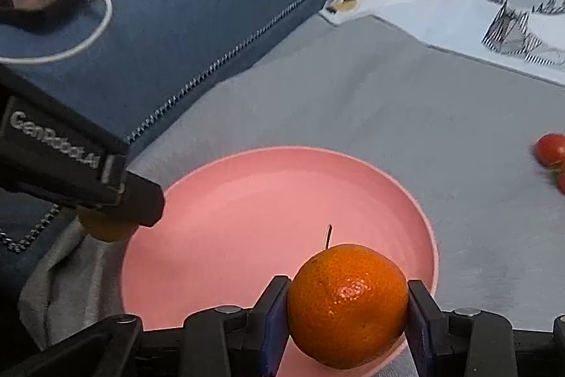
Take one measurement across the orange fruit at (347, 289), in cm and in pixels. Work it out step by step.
Actual span ≈ 3.4 cm
Opposite edges: (347, 244), (347, 368)
Span in the image = 368 - 244 = 124 px
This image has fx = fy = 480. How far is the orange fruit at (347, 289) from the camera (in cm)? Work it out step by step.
Depth = focal length · actual span / span in the image = 480 · 3.4 / 124 = 13.2 cm
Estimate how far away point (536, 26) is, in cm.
53.8
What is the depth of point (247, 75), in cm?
44.0
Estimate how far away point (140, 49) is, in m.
0.347
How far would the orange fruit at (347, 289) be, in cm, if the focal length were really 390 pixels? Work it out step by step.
Depth = focal length · actual span / span in the image = 390 · 3.4 / 124 = 10.7 cm
